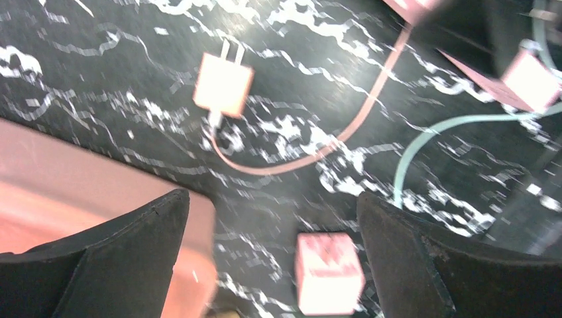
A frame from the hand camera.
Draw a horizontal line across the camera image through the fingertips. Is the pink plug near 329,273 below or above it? The pink plug near 329,273 appears below the fingertips in the camera image.
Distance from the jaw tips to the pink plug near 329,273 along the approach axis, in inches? 0.6 in.
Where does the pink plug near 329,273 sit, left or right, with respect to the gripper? My answer: right.
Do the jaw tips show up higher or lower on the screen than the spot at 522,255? The jaw tips are higher in the photo.
